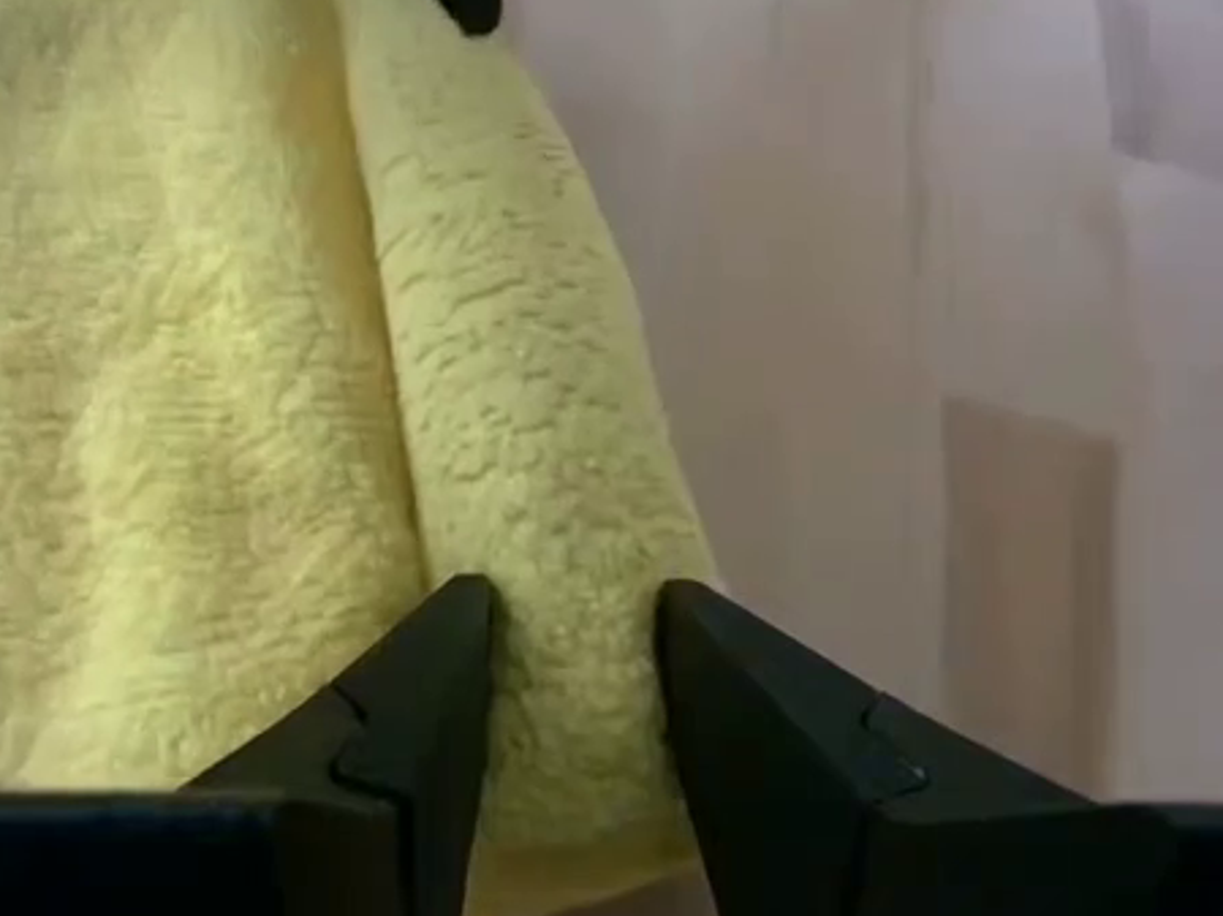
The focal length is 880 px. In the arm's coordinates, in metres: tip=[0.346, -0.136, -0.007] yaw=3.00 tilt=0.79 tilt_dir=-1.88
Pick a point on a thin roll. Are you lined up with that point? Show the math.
Thin roll: pixel (504, 381)
Spot straight below the gripper: (591, 624)
Error right in the image ≈ -0.013 m
Error up in the image ≈ 0.026 m
Image right, in the arm's axes = (cos(yaw), sin(yaw)) = (cos(3.00), sin(3.00)) = (-0.990, 0.141)
Image up, in the arm's axes = (-sin(yaw), cos(yaw)) = (-0.141, -0.990)
Move = error right * image right + error up * image up = -0.013 * (-0.990, 0.141) + 0.026 * (-0.141, -0.990) = (0.009, -0.028) m
New position = tip + move = (0.346, -0.136) + (0.009, -0.028) = (0.355, -0.164) m
Length of the move = sqrt(0.009^2 + (-0.028)^2) = 0.029 m
Lined up (within 0.02 m)? 0.029 >= 0.02, so no
